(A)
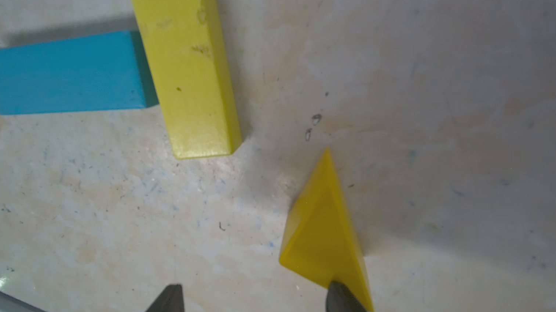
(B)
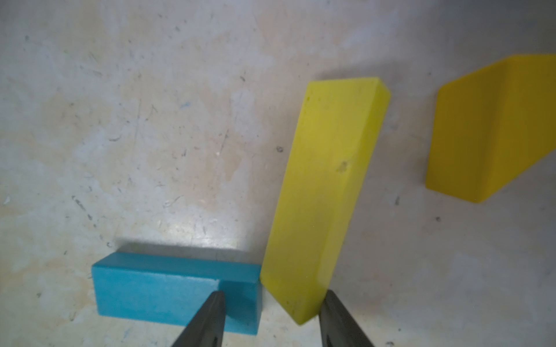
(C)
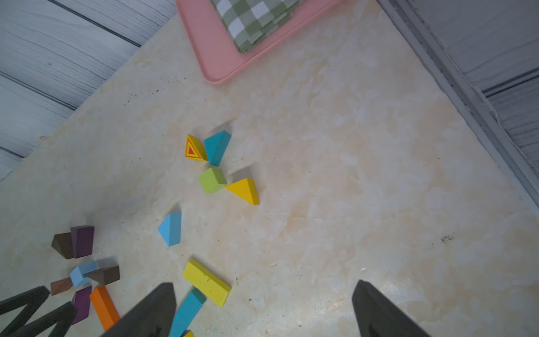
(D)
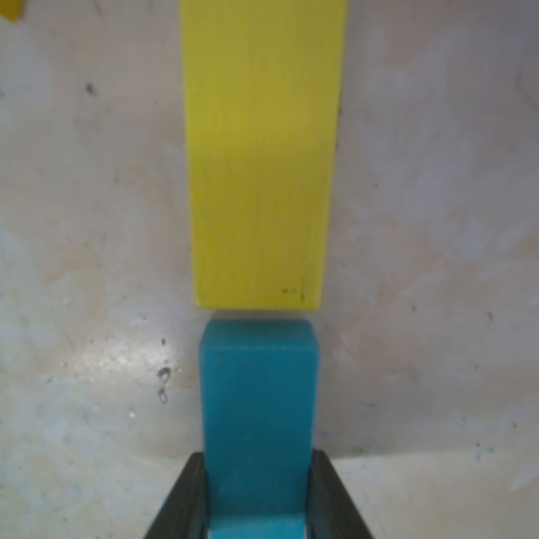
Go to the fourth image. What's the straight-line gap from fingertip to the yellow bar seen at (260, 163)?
0.081 m.
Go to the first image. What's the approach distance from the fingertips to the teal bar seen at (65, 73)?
0.046 m.
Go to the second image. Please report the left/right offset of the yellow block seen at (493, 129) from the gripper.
Right: 0.066 m.
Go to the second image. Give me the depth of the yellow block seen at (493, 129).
0.059 m.
